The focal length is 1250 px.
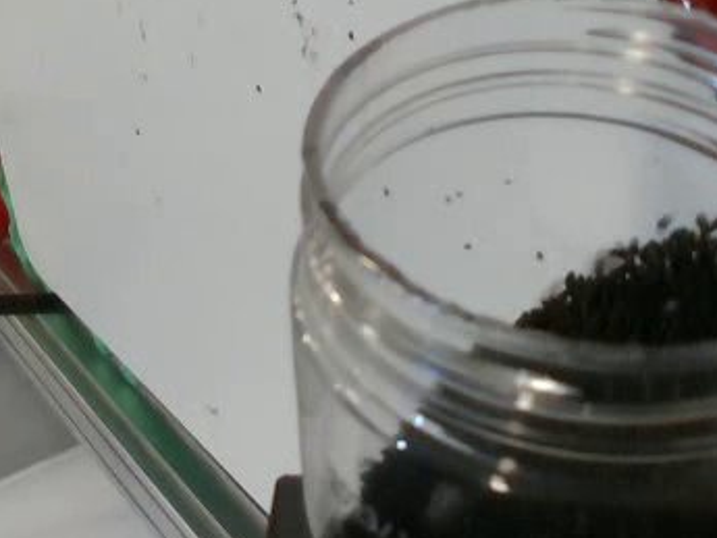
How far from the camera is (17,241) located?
1093 mm

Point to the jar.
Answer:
(597,401)

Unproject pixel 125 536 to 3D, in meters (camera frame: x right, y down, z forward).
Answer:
(-0.177, 0.205, 0.944)

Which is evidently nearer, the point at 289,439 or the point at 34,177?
the point at 289,439

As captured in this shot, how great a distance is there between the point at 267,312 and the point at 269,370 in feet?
0.123

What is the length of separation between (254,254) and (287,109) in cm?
9.4

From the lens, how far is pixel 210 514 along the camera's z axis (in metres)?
0.852

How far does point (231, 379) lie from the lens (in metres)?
0.643

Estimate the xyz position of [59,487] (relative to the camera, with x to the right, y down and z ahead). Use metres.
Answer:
(-0.242, 0.177, 0.999)

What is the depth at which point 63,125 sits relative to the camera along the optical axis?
730mm

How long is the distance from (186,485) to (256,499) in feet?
0.715

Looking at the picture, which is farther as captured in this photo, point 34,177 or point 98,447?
point 98,447

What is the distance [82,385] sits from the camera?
993 mm

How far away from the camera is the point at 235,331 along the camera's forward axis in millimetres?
618

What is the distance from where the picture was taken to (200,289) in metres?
0.638

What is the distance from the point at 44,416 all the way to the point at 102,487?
0.113 m

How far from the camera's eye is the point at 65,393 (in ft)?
3.292
